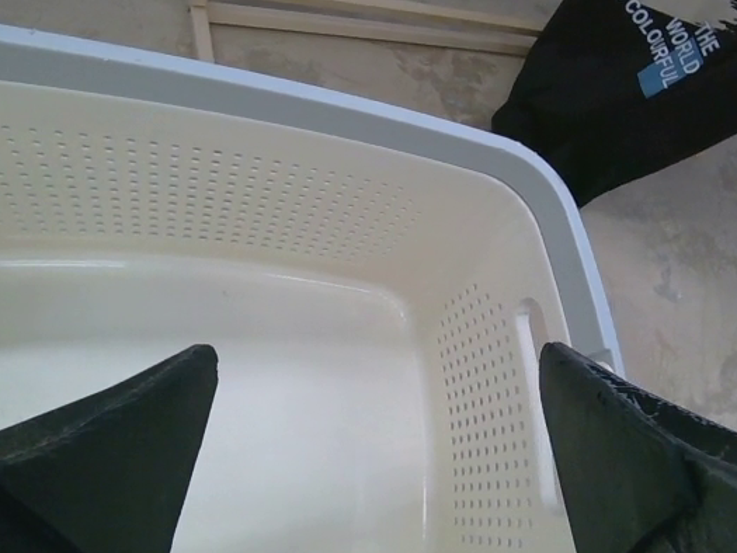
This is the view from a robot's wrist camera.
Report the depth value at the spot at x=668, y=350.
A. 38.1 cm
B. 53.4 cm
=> B
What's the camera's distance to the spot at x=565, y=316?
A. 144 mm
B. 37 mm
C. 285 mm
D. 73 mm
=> C
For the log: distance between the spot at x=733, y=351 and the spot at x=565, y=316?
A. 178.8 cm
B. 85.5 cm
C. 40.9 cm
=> C
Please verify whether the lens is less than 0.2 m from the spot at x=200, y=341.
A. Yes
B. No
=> B
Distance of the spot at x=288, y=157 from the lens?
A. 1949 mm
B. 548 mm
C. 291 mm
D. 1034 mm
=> C
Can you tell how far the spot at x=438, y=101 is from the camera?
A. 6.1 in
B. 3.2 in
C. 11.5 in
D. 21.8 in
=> D
